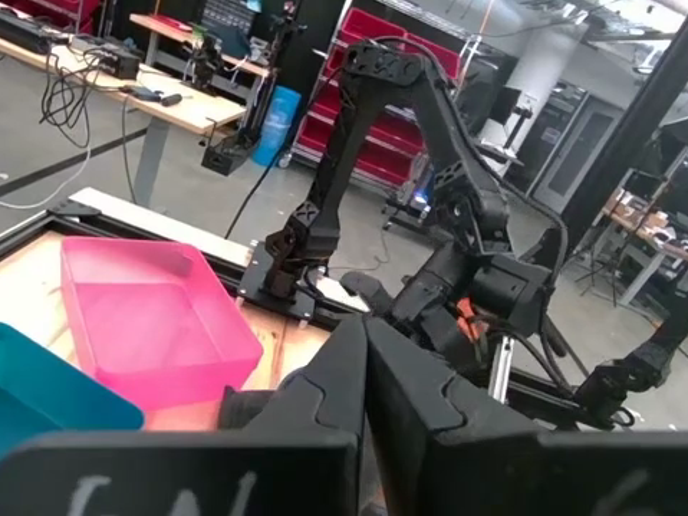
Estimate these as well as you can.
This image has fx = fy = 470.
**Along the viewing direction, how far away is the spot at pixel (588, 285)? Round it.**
524cm

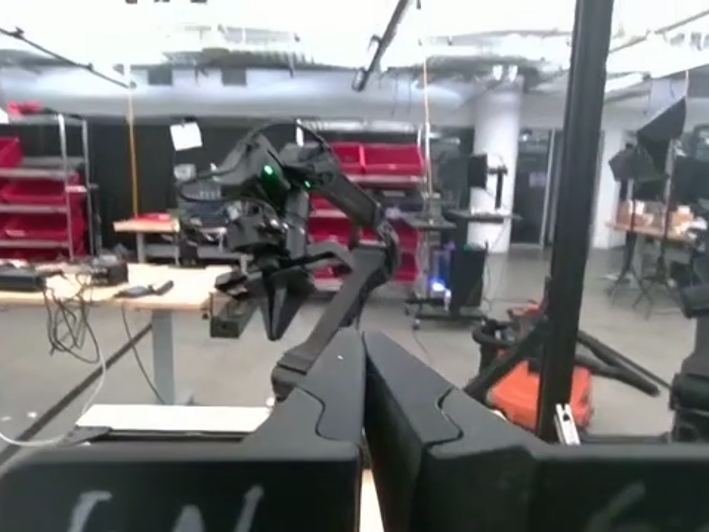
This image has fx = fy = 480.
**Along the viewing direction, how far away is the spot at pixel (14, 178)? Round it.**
434cm

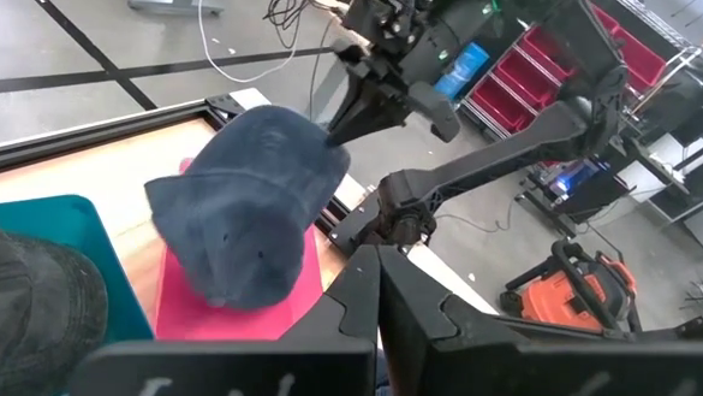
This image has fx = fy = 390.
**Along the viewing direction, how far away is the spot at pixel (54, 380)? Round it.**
30cm

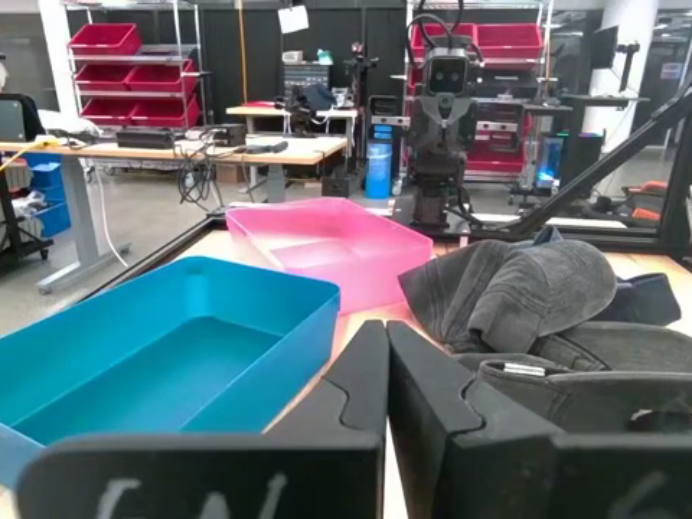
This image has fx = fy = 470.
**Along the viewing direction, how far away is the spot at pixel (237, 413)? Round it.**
30cm

